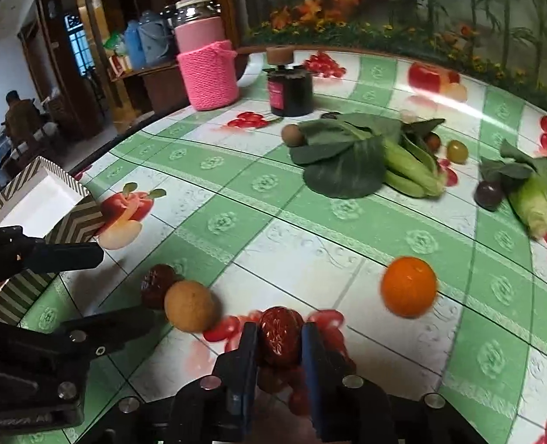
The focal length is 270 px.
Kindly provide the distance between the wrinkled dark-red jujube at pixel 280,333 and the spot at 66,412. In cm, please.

9.3 centimeters

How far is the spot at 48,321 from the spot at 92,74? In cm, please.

457.2 centimeters

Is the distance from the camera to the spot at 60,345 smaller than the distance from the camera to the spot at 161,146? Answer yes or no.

Yes

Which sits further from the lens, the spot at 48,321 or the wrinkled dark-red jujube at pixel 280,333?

The spot at 48,321

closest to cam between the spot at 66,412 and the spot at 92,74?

The spot at 66,412

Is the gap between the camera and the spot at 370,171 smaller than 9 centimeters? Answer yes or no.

No

